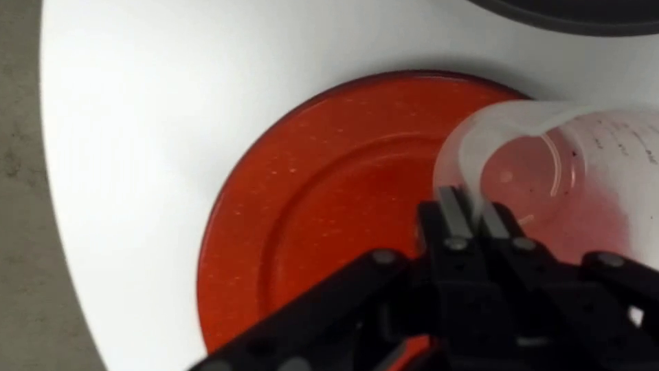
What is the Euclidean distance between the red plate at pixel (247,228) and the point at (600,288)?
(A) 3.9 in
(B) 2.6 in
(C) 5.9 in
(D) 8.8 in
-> (D) 8.8 in
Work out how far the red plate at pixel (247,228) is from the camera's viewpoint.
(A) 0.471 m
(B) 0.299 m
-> (B) 0.299 m
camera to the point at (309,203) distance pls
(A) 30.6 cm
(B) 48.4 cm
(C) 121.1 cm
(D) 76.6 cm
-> (A) 30.6 cm
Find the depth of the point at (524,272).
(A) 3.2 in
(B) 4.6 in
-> (B) 4.6 in
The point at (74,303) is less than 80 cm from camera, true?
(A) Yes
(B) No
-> (B) No
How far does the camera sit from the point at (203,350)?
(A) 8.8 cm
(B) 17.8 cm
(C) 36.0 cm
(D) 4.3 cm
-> (C) 36.0 cm
